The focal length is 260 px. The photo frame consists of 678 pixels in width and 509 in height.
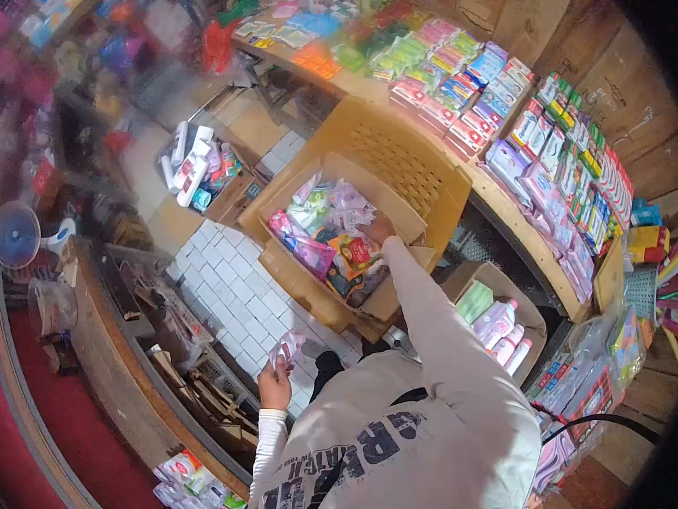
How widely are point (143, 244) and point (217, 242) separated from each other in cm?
55.1

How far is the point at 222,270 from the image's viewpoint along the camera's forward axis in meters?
1.41

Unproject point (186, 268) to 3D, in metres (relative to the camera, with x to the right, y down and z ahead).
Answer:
(-0.949, 0.088, 1.428)

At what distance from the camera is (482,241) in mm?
1195

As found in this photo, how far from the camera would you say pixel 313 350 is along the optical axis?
1.35m

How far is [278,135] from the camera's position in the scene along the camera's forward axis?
1470 mm

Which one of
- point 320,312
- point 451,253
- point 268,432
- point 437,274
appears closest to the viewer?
point 268,432

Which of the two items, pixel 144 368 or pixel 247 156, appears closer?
pixel 144 368

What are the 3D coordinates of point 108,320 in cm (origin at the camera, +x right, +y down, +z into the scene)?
(-81.2, 24.4, 62.9)

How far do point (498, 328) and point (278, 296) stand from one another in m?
1.10

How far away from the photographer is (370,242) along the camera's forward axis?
790 mm

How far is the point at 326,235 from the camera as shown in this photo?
78.2cm

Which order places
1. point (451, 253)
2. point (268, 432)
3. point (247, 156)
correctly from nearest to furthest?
point (268, 432), point (451, 253), point (247, 156)

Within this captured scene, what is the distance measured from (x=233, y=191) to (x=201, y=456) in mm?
880

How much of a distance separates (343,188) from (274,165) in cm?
86.9

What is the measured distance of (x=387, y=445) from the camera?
9.31 inches

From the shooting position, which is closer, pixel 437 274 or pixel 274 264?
pixel 437 274

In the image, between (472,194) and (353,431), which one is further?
(472,194)

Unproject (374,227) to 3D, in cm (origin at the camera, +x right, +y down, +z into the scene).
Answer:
(8.9, -6.8, 64.9)

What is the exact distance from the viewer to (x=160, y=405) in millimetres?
588

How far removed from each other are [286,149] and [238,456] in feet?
5.27

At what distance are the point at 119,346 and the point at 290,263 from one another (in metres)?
0.73

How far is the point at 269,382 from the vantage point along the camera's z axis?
46.3 cm
